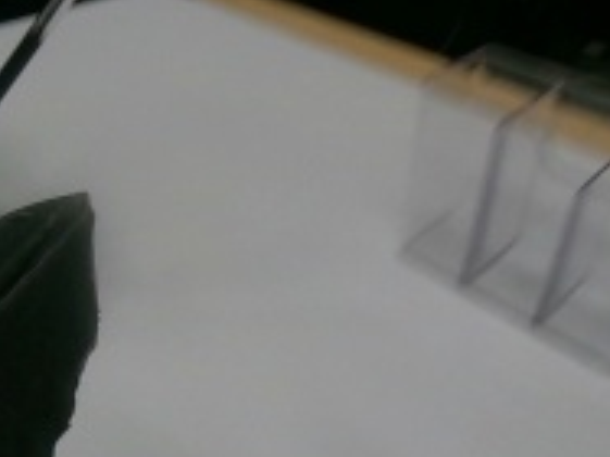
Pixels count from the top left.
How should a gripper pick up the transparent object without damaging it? Grip one of its upright plastic walls gently, since hard plastic like this could crack if squeezed too hard.
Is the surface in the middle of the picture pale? Yes, the surface in the middle is a pale grey-white.
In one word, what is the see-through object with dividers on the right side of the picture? Organizer
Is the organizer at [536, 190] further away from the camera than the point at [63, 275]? yes
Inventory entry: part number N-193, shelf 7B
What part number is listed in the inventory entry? Part number N-193
